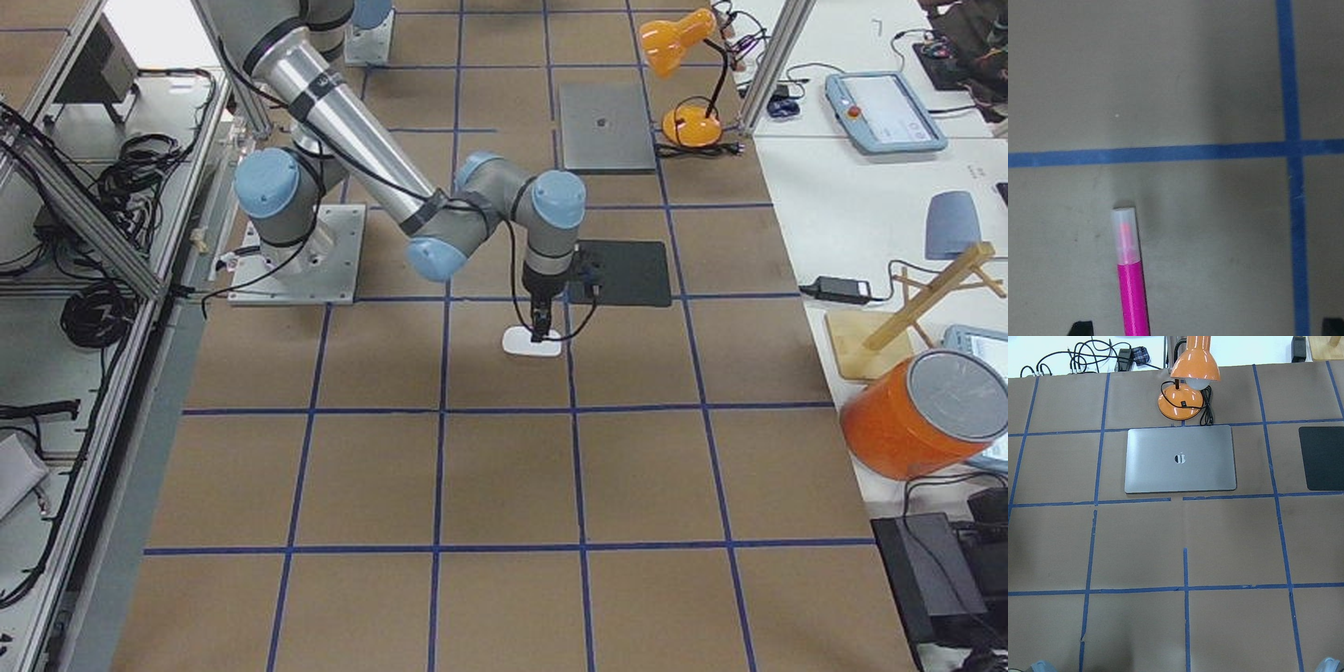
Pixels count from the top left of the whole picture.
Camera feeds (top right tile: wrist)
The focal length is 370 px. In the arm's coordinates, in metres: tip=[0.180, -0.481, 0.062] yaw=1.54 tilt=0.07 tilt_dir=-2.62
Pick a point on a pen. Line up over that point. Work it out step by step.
Pen: pixel (1134, 321)
Where the gripper would land: (1201, 277)
Gap right in the picture: about -0.043 m
Gap up in the picture: about -0.026 m
Picture right, in the arm's axes = (cos(yaw), sin(yaw)) = (cos(1.54), sin(1.54)) = (0.031, 1.000)
Picture up, in the arm's axes = (-sin(yaw), cos(yaw)) = (-1.000, 0.031)
Move = gap right * picture right + gap up * picture up = -0.043 * (0.031, 1.000) + (-0.026) * (-1.000, 0.031) = (0.025, -0.044) m
Target = tip + move = (0.180, -0.481) + (0.025, -0.044) = (0.205, -0.525) m
Length of the move = sqrt(0.025^2 + (-0.044)^2) = 0.051 m
Already lined up (within 0.02 m)? 0.051 >= 0.02, so no
